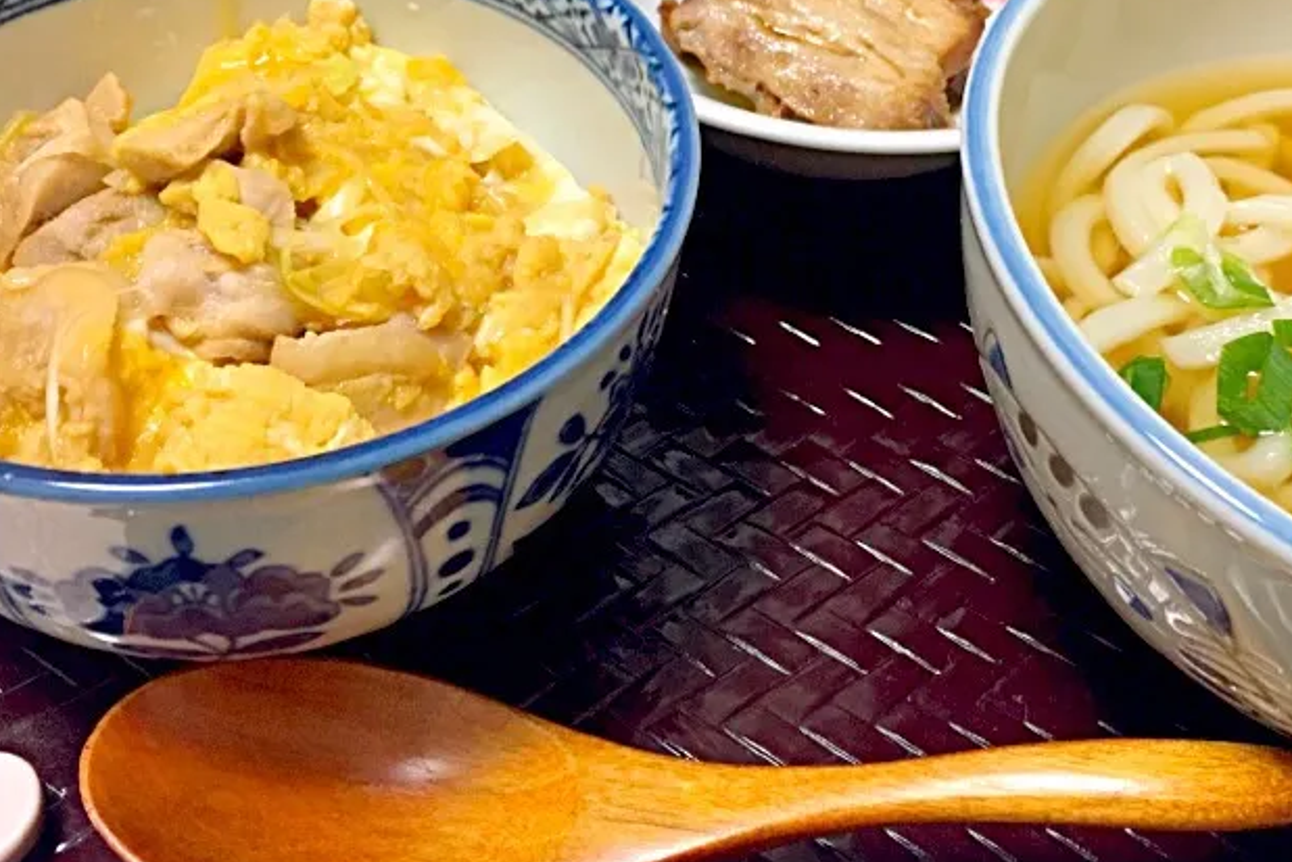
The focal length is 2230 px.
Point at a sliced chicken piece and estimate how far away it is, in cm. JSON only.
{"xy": [44, 362], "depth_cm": 32.6}
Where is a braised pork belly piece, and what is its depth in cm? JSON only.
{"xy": [833, 11], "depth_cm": 43.3}
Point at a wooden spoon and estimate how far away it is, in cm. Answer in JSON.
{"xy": [549, 796], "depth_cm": 31.8}
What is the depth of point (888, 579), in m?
0.353
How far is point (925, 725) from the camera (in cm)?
33.6
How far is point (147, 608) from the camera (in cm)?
30.3
